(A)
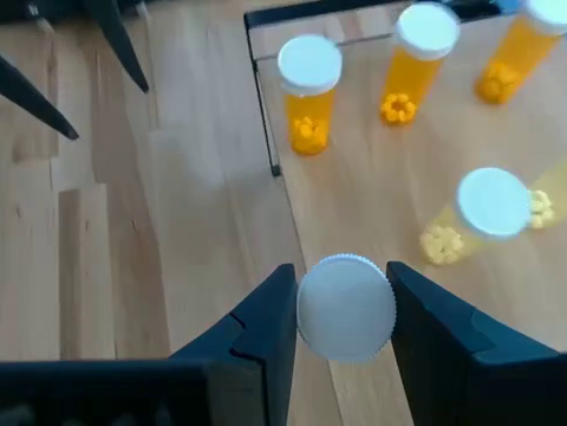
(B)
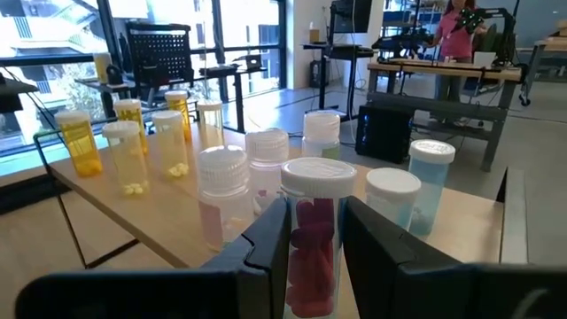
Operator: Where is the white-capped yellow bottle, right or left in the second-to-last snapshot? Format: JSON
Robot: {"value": "right"}
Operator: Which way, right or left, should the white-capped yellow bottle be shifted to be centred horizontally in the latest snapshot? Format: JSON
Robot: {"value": "right"}
